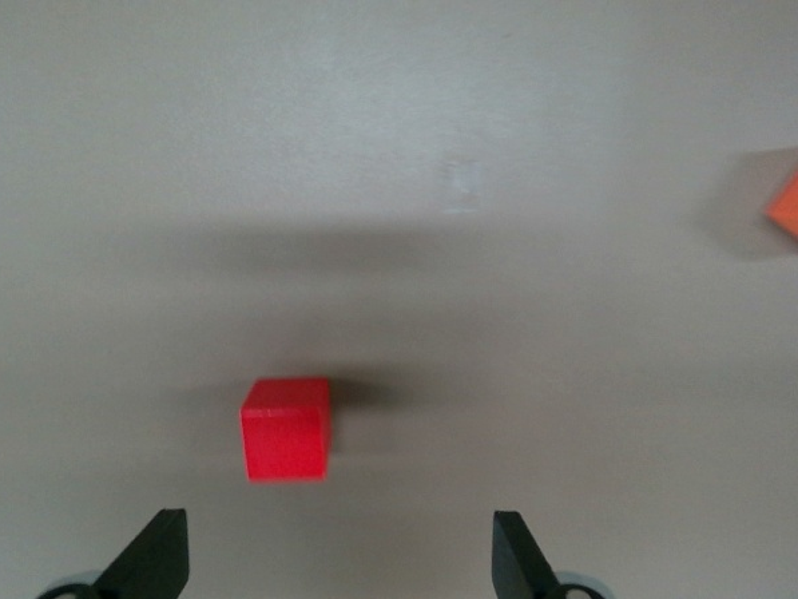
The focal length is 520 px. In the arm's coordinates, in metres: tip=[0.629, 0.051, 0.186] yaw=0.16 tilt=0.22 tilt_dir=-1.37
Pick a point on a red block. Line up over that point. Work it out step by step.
Red block: at (285, 417)
Going straight down, the gripper lands at: (356, 331)
Gap right in the image ≈ -0.042 m
Gap up in the image ≈ -0.035 m
Image right, in the arm's axes = (cos(yaw), sin(yaw)) = (cos(0.16), sin(0.16)) = (0.987, 0.159)
Image up, in the arm's axes = (-sin(yaw), cos(yaw)) = (-0.159, 0.987)
Move = gap right × image right + gap up × image up = -0.042 × (0.987, 0.159) + (-0.035) × (-0.159, 0.987) = (-0.036, -0.041) m
New position = tip + move = (0.629, 0.051) + (-0.036, -0.041) = (0.593, 0.010) m
Distance to move = √((-0.036)² + (-0.041)²) = 0.055 m
Lined up to begin with (within 0.02 m)? 0.055 ≥ 0.02, so no
